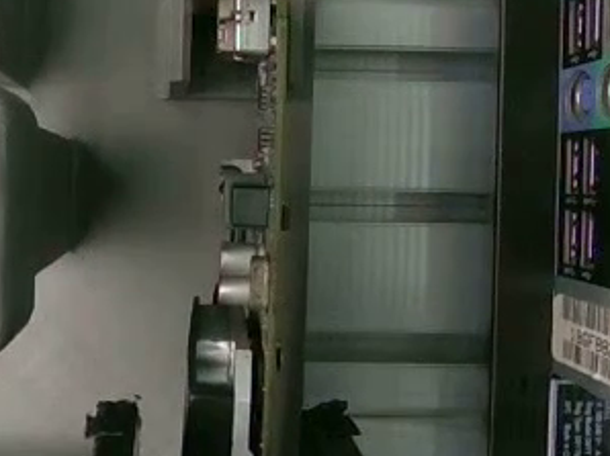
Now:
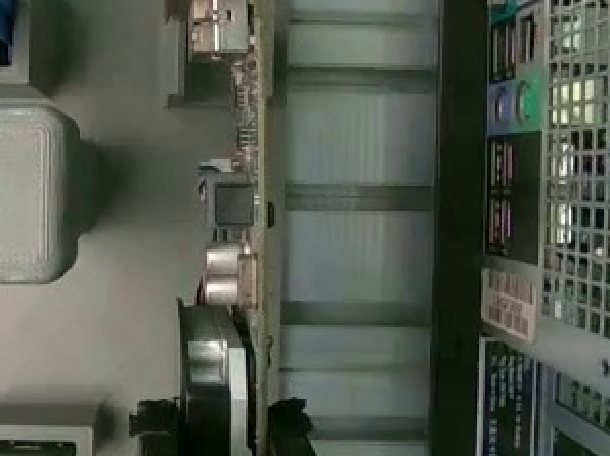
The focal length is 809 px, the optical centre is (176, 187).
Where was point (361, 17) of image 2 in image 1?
out of view
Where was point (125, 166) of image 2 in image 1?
[123, 172]
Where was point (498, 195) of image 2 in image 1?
[575, 205]
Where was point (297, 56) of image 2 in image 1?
[326, 36]
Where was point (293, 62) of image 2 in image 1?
[321, 44]
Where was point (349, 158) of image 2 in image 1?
[386, 159]
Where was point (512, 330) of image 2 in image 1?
[600, 374]
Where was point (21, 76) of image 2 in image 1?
out of view
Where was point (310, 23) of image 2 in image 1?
out of view
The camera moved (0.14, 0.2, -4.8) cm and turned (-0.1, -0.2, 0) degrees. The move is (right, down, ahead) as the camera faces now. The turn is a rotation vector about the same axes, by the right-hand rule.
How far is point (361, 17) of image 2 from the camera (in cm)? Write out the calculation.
Match in image 1: out of view, so can't triangulate
Depth by eye ≈ 27.4 cm
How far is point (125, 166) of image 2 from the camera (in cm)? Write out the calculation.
Match in image 1: (123, 172)
Lens distortion: small
With the camera's turn undone = (123, 172) rotated by (0.1, 0.2, 0) degrees = (126, 171)
Parallax in y = 171 - 166 = 5 px, too small to triangulate
Depth by eye ≈ 27.1 cm
